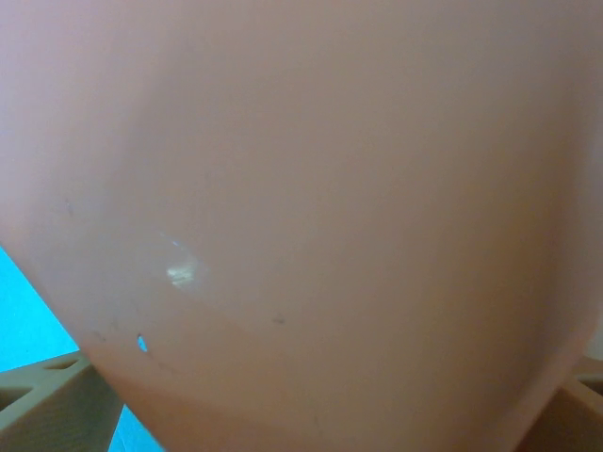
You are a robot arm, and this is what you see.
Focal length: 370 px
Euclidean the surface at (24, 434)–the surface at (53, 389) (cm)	0.8
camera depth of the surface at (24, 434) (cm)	6.3
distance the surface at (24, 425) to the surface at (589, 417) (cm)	9.6
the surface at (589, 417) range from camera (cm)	6.1
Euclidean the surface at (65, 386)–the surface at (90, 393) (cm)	1.0
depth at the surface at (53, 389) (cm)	7.0
